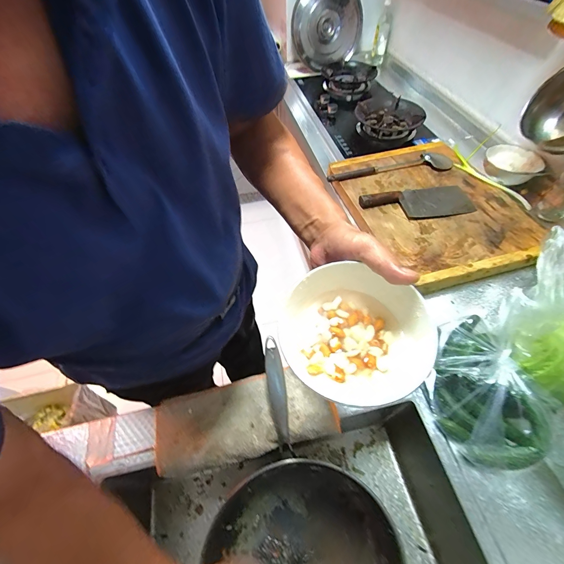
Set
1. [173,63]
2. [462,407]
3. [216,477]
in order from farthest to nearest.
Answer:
1. [216,477]
2. [462,407]
3. [173,63]

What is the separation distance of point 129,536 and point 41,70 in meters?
0.413

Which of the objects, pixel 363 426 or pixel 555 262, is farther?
pixel 363 426

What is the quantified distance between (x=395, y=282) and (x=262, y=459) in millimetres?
553

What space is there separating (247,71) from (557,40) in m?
0.802

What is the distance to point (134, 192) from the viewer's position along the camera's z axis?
0.206 meters

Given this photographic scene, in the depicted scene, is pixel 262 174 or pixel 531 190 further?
pixel 531 190

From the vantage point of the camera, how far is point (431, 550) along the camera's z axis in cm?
52.3

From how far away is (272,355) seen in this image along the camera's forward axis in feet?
1.550

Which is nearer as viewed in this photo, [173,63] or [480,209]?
[173,63]

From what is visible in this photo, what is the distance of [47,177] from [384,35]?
171.4 cm

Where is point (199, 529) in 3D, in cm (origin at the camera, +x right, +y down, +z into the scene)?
(-16.4, 49.1, 55.7)

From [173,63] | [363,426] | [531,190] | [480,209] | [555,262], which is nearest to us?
[173,63]

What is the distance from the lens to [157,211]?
233 mm

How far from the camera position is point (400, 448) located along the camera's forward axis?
0.600m

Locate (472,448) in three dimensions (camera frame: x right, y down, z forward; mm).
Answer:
(305, 267, 449)

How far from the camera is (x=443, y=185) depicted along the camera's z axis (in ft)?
2.638

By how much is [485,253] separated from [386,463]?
523 mm

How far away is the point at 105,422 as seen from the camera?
50.9cm

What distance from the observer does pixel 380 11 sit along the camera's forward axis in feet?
4.068

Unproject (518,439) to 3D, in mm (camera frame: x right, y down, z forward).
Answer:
(363, 242, 431)

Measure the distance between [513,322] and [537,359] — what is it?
0.062m

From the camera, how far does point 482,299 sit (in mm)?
629
